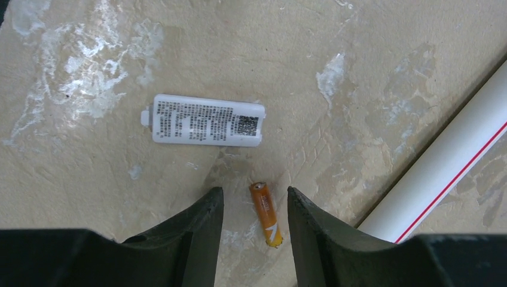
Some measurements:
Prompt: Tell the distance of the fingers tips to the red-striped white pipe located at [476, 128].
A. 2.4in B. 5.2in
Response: B

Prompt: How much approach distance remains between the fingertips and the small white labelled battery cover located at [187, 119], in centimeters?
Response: 1.5cm

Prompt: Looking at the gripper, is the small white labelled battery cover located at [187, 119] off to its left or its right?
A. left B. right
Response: A

